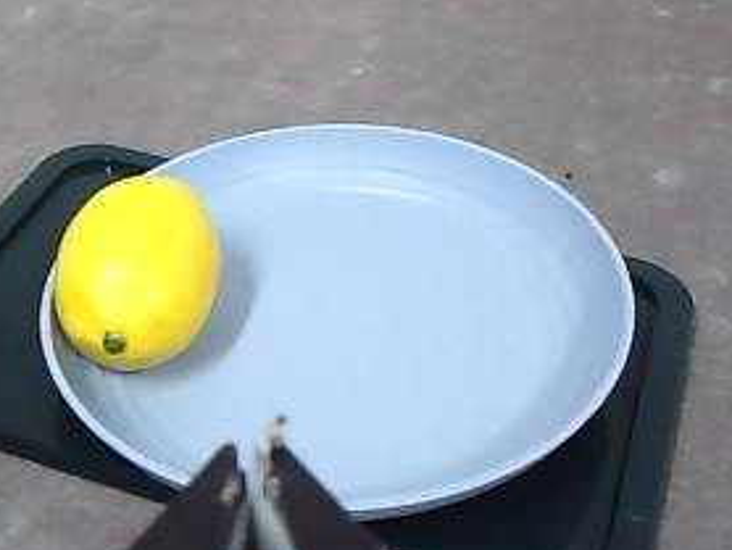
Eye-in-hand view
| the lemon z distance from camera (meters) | 0.377 |
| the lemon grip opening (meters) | 0.054 |
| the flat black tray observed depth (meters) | 0.355 |
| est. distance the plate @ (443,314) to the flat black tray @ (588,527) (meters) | 0.094 |
